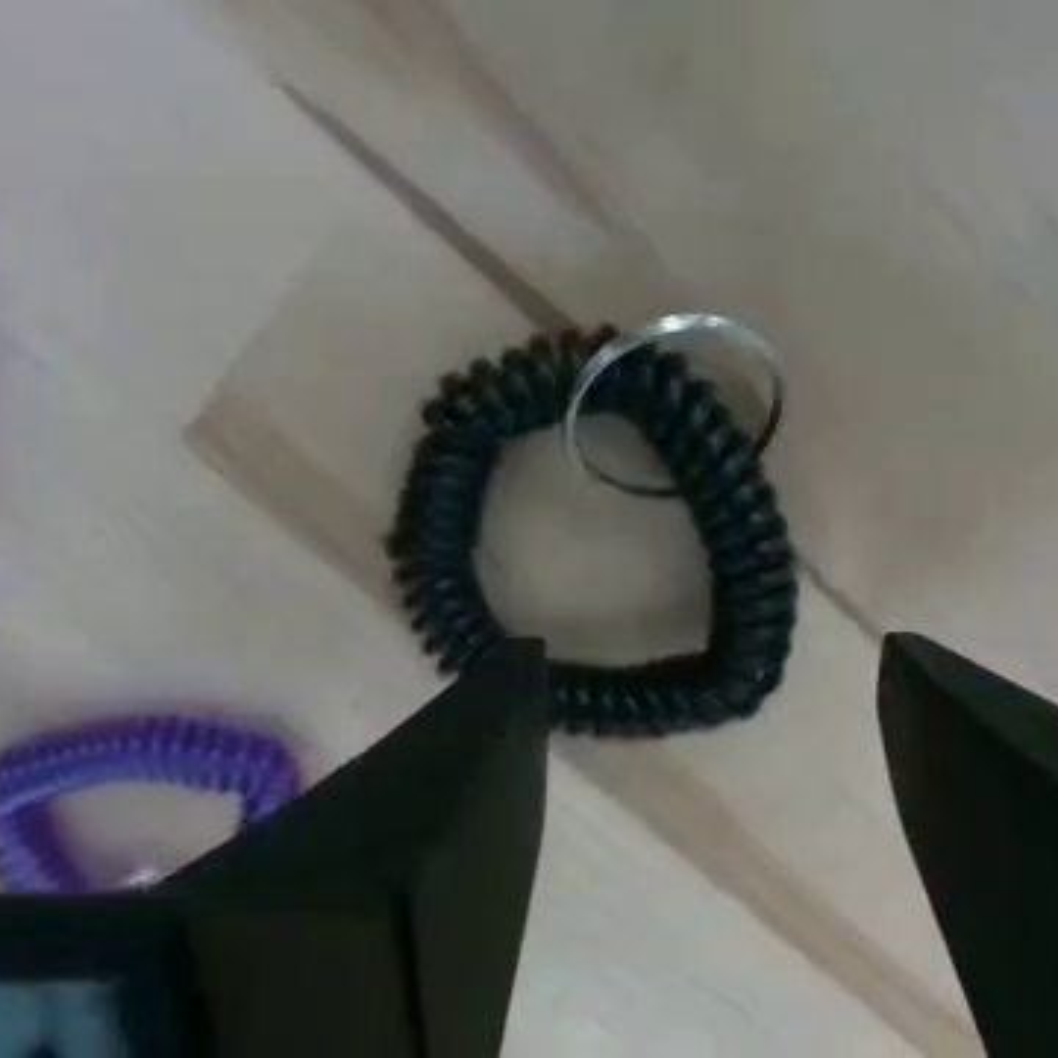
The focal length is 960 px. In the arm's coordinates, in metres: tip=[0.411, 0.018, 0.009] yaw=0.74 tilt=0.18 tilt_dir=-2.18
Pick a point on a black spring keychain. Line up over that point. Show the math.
Black spring keychain: pixel (598, 568)
Where the gripper would land: (738, 665)
Error right in the picture ~ -0.019 m
Error up in the picture ~ 0.006 m
Picture right, in the arm's axes = (cos(yaw), sin(yaw)) = (cos(0.74), sin(0.74)) = (0.738, 0.674)
Picture up, in the arm's axes = (-sin(yaw), cos(yaw)) = (-0.674, 0.738)
Move = error right * picture right + error up * picture up = -0.019 * (0.738, 0.674) + 0.006 * (-0.674, 0.738) = (-0.018, -0.008) m
New position = tip + move = (0.411, 0.018) + (-0.018, -0.008) = (0.393, 0.010) m
Length of the move = sqrt((-0.018)**2 + (-0.008)**2) = 0.01970 m
Lined up already (within 0.02 m)? 0.01970 < 0.02, so yes
